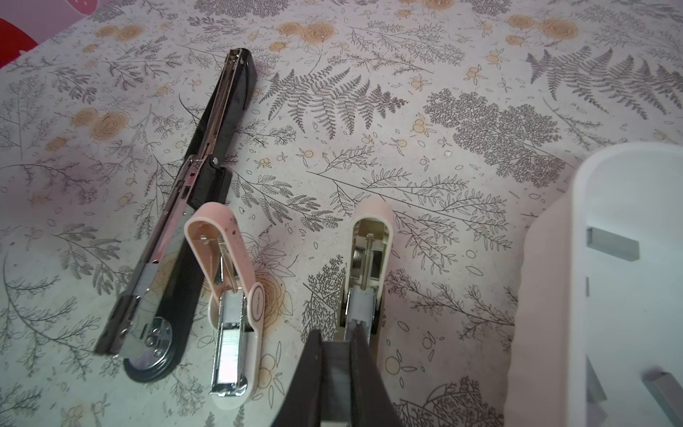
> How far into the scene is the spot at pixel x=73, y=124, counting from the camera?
27.0 cm
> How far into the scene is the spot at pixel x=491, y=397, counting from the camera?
13.8 cm
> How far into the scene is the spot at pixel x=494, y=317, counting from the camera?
15.6 cm
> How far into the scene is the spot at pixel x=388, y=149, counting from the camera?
22.3 cm
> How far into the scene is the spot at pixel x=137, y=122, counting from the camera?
26.3 cm
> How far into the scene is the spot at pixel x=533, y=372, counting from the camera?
11.3 cm
